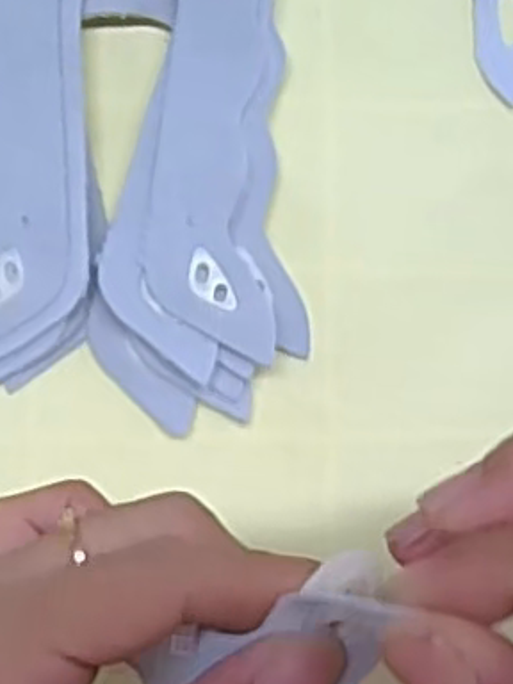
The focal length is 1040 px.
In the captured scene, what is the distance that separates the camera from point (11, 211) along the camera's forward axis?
278 millimetres

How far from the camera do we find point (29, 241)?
0.278 metres

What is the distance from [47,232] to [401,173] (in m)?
0.102

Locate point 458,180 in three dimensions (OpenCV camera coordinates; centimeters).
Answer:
(5.9, -4.7, 29.9)

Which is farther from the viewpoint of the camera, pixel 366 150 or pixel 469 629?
pixel 366 150

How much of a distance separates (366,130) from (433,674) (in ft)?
0.586

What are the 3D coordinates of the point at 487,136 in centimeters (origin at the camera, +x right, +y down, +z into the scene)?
(6.8, -6.0, 29.9)

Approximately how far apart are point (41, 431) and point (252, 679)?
134 millimetres

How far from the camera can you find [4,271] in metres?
0.277

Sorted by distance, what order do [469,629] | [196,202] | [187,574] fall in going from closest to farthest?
[469,629] → [187,574] → [196,202]

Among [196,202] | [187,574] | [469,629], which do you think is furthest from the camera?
[196,202]

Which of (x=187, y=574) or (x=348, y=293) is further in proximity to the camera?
(x=348, y=293)

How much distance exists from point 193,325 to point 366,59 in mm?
94

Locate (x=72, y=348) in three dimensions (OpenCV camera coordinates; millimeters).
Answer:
(-51, 2, 291)

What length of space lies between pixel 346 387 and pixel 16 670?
14.9 cm

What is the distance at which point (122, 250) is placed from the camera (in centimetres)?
28.0

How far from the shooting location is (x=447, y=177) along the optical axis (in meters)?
0.299

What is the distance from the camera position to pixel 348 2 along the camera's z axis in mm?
299

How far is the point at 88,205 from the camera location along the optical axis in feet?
0.923

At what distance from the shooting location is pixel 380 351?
0.979ft

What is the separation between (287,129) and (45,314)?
8.6 centimetres

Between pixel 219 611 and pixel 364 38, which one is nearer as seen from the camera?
pixel 219 611

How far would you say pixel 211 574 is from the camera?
0.606 ft
